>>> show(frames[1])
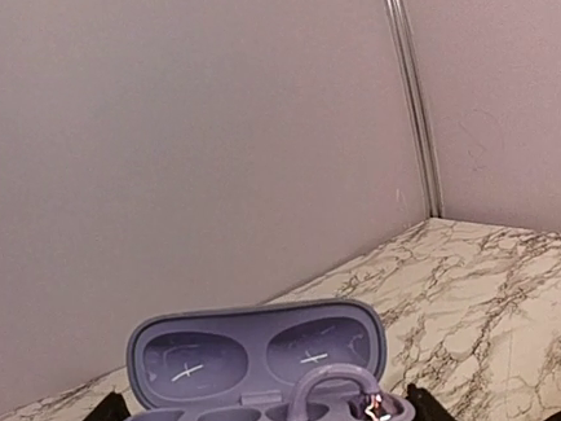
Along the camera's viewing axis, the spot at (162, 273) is 69 centimeters out.
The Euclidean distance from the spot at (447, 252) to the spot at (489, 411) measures 45 centimeters.
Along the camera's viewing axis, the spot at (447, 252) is 81 centimeters out.
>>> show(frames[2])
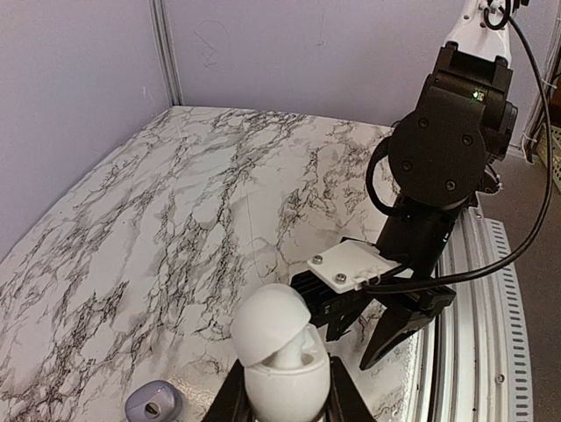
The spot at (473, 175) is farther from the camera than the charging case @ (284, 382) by 8 centimeters.
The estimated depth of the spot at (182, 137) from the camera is 66 centimeters.
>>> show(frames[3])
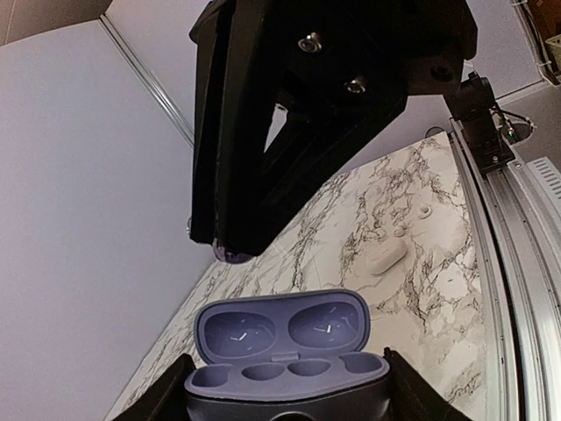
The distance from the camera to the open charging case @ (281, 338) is 10 centimeters.
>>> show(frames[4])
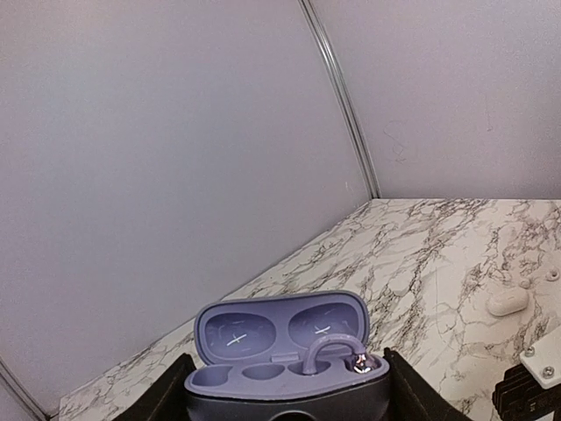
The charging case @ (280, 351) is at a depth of 10 centimeters.
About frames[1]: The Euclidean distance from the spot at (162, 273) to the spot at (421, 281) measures 44 centimeters.
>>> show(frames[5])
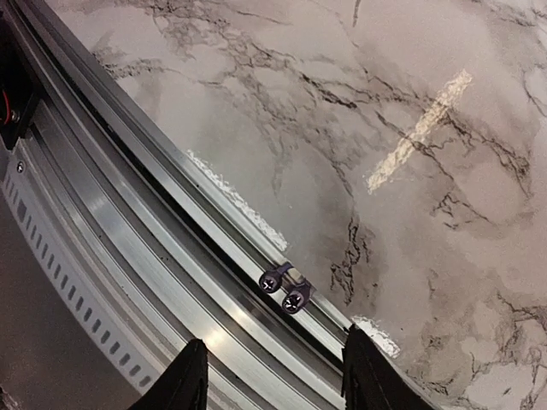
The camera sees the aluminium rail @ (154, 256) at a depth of 16 centimeters.
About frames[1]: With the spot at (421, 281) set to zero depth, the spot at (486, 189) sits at 18 centimeters.
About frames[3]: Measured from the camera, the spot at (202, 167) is 9 centimeters away.
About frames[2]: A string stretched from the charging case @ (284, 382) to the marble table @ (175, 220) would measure 43 centimeters.
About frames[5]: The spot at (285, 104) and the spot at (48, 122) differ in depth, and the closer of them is the spot at (285, 104).
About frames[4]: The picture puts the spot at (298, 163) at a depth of 84 centimeters.
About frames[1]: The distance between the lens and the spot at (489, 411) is 40 centimeters.
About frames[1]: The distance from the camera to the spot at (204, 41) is 69 centimeters.
